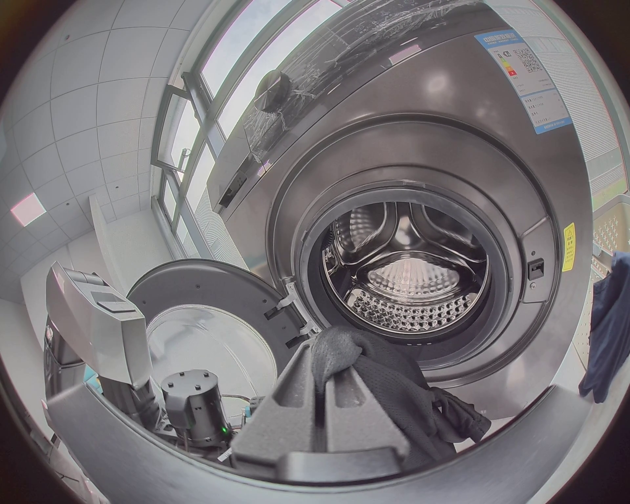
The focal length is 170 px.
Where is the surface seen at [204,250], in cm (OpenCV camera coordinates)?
(-169.7, -1.7, 232.4)

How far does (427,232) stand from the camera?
0.400 meters

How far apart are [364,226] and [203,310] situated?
0.468m

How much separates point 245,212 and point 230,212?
0.189ft

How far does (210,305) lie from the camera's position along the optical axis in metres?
0.277

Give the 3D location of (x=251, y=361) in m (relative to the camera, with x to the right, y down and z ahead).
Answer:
(-0.119, 0.205, 0.272)

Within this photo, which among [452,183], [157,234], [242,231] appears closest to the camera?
[452,183]

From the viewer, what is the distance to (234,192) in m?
0.304

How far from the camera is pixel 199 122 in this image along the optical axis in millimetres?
1206

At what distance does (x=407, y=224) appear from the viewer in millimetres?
422

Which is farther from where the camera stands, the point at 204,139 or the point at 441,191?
the point at 204,139

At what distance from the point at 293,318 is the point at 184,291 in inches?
8.54

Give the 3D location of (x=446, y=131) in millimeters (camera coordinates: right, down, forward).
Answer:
(122, -112, 112)

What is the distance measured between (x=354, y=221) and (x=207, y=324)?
470 millimetres

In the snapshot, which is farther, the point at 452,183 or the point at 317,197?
the point at 317,197

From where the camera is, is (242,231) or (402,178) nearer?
(402,178)

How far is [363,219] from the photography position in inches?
19.80

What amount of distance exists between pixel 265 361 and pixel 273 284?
0.160 meters

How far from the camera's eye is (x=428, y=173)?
14.3 centimetres

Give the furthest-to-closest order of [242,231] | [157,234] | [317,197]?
[157,234]
[242,231]
[317,197]

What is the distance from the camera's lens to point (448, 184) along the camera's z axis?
136 mm

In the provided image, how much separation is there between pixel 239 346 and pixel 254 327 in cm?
4.6

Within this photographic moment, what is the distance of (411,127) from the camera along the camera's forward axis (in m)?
0.128
